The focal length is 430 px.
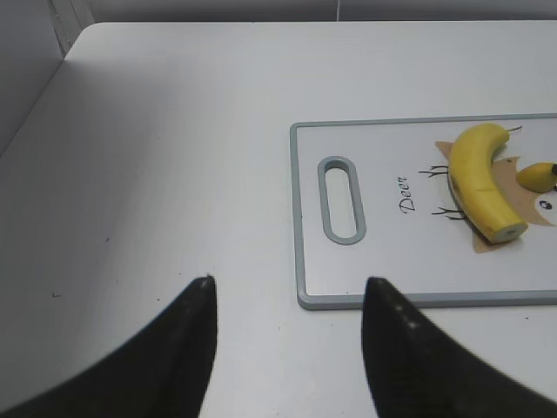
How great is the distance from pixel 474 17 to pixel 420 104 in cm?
28.1

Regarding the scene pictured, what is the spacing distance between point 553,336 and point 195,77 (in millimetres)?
472

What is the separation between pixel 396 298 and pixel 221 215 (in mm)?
326

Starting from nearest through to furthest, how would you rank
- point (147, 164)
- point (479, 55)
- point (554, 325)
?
1. point (554, 325)
2. point (147, 164)
3. point (479, 55)

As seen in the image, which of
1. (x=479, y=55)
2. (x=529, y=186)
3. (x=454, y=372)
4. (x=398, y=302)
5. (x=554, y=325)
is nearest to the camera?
(x=454, y=372)

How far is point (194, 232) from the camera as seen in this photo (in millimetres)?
406

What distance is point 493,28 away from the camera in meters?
0.61

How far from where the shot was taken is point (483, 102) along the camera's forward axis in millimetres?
511

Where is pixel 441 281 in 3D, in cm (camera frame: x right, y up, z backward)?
(13.7, -7.4, -36.2)

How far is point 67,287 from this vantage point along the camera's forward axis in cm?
37.4

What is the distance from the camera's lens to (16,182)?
454 millimetres

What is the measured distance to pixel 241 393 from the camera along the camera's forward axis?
31.6 cm

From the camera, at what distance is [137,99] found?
535 mm

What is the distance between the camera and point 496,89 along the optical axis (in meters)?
0.53

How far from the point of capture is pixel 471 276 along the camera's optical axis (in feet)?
1.20

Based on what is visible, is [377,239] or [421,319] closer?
[421,319]

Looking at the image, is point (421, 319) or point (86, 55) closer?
point (421, 319)

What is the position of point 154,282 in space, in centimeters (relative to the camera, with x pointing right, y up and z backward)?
(-10.8, -7.7, -37.4)

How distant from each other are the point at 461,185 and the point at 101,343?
13.30 inches

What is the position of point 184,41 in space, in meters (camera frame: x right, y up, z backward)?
(-0.134, 0.219, -0.617)

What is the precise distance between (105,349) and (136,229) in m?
0.11

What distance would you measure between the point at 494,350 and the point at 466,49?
414 millimetres
